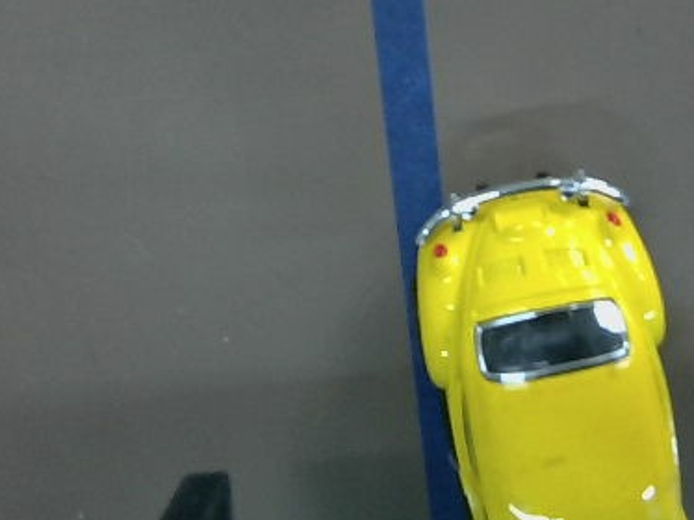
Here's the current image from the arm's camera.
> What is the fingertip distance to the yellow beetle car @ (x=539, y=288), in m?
0.041 m.
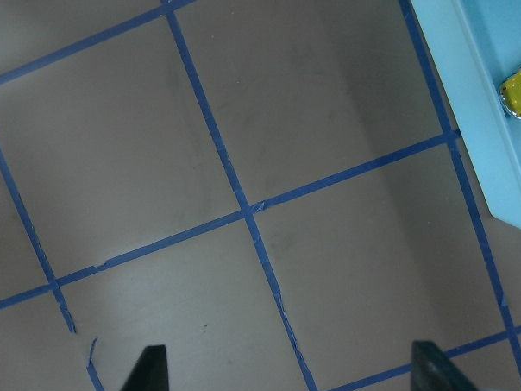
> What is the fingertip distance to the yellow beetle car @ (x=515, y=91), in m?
0.389 m.
